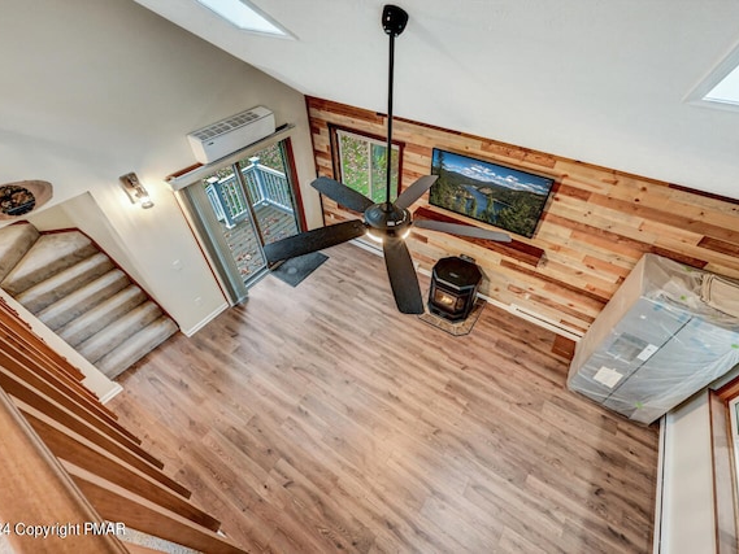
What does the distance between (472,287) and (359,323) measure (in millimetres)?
1547

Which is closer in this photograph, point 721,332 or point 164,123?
point 721,332

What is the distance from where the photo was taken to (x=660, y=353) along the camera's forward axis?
2.85 m

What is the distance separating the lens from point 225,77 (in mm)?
3369

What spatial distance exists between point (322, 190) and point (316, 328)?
8.29 ft

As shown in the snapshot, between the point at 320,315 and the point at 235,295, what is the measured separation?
46.9 inches

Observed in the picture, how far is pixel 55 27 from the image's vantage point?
90.0 inches

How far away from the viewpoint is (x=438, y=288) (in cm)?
423

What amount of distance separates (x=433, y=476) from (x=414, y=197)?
2.67 m

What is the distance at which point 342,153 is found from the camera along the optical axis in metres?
4.77

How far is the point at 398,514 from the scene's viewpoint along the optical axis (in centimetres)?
303

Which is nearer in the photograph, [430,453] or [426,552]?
[426,552]

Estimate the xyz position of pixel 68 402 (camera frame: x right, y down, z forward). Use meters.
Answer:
(-1.08, 0.45, 1.24)

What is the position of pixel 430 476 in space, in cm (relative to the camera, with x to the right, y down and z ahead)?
(59, 193, 324)

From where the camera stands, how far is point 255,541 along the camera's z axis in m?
2.92

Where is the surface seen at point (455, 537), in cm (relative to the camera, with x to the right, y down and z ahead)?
(75, 227, 290)

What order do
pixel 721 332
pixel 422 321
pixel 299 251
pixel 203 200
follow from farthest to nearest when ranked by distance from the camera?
pixel 422 321, pixel 203 200, pixel 721 332, pixel 299 251

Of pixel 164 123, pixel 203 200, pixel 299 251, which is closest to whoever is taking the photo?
pixel 299 251

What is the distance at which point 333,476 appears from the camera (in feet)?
10.7

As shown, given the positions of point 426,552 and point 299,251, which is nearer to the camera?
point 299,251

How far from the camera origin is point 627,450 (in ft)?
10.9

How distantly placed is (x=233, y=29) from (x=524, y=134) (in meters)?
2.20

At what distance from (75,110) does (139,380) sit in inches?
112
